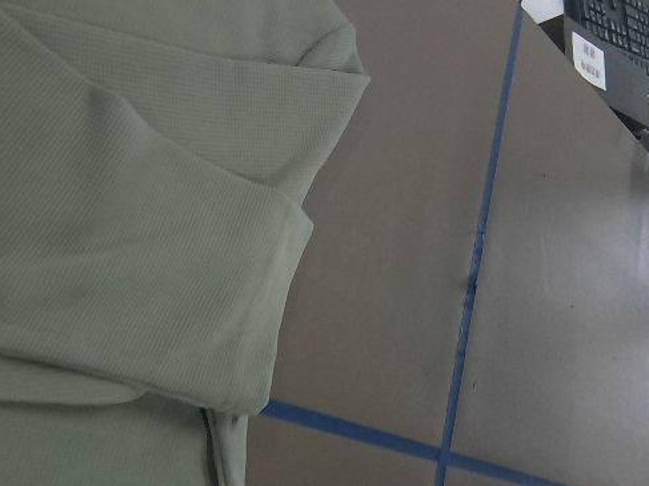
Looking at this photo, what's the depth of point (560, 284) in cm?

56.5 cm.

How far does the camera sit from point (40, 56) in cm?

27.0 cm.

Depth of point (153, 424) from the viewer in cm?

28.7 cm.

How much is the distance from point (40, 56) to point (436, 442) in cm?

33.5 cm.

